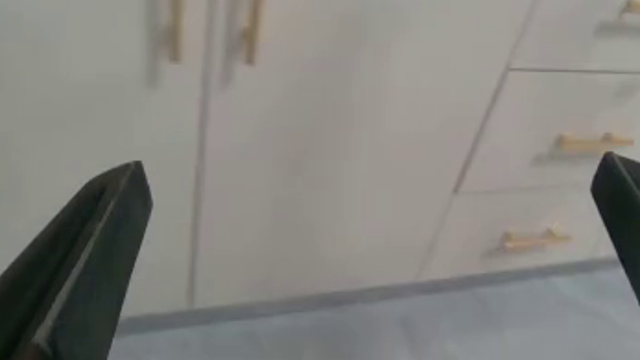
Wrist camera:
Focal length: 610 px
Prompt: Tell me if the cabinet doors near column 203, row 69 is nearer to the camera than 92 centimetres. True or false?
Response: true

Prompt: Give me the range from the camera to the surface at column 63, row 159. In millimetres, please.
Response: 707 millimetres

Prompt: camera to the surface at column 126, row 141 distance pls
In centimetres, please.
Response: 71.8 centimetres

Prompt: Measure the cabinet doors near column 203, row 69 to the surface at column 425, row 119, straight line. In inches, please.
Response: 12.7 inches

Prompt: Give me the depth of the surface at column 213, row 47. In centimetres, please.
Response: 67.3 centimetres

